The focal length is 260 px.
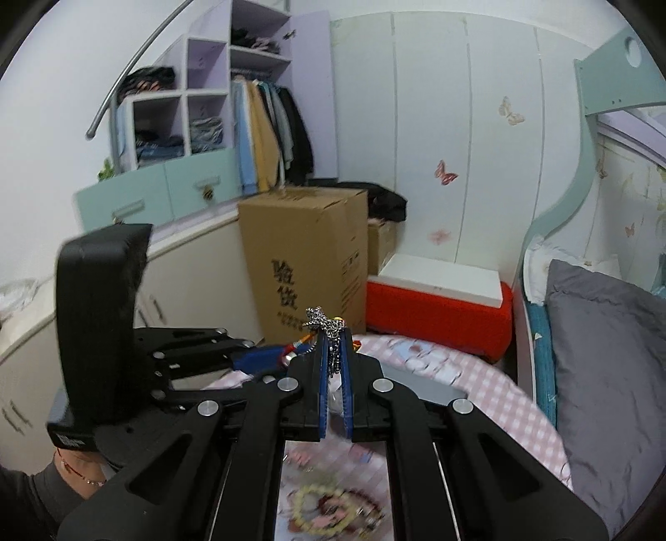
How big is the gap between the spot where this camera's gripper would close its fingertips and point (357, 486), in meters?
0.217

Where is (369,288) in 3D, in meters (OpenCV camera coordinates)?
(0.176, 0.084, 1.239)

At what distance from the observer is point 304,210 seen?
0.801m

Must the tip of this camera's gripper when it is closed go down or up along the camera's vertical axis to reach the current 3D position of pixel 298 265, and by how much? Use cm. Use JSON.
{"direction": "up", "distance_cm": 5.5}

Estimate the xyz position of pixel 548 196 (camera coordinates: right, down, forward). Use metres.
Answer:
(1.073, -0.371, 0.902)

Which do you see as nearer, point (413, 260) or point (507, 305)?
point (507, 305)

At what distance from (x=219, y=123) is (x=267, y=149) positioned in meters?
0.270

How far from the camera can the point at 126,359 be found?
83mm

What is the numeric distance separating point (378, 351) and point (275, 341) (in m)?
0.952

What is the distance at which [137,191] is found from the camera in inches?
26.70

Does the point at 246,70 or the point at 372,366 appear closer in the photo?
the point at 372,366

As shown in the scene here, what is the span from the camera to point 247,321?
118.3cm

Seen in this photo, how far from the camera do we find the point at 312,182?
1.427 metres

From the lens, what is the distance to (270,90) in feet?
3.415

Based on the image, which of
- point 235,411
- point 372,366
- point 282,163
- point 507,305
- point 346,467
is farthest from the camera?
point 282,163

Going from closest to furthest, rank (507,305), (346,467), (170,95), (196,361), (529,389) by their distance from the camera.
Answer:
(196,361) < (346,467) < (529,389) < (170,95) < (507,305)

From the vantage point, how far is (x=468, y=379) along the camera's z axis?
0.322 meters

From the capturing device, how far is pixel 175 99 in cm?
71.8

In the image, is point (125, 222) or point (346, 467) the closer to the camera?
point (346, 467)

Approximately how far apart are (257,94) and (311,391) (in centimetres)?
128.0

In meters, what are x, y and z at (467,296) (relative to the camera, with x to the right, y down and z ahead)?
(0.619, 0.120, 1.064)

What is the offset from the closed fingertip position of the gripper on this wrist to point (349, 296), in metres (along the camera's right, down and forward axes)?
(0.065, 0.066, 0.910)

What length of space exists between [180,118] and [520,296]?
5.543ft

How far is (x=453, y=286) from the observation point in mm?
1118

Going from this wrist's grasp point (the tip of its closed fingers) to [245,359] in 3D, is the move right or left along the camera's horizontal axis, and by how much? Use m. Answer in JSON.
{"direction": "left", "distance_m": 0.055}

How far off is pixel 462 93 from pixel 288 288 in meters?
1.238

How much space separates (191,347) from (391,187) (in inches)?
53.50
